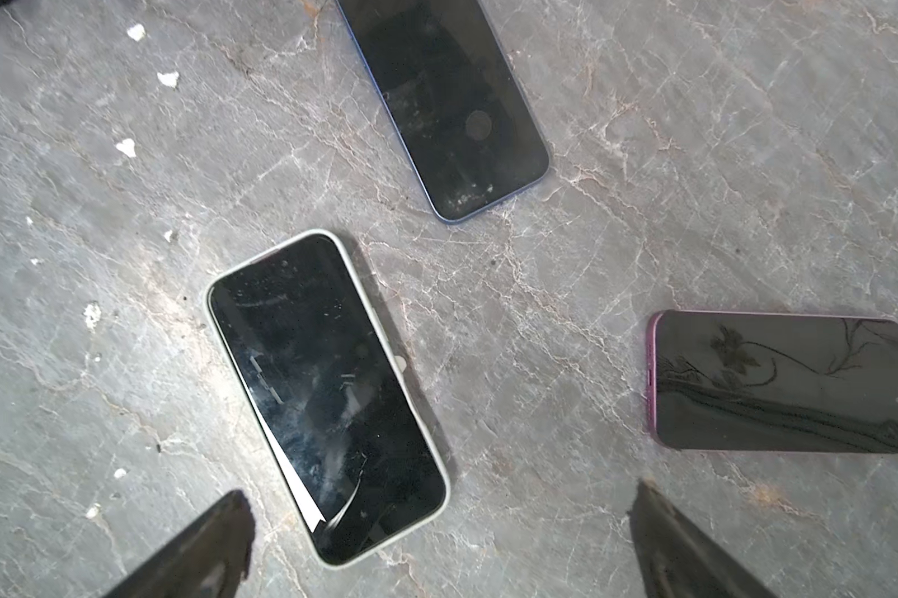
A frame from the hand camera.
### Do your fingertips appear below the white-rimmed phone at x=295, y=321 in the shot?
yes

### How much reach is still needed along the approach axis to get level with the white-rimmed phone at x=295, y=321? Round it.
4 in

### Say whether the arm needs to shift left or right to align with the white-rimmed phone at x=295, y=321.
left

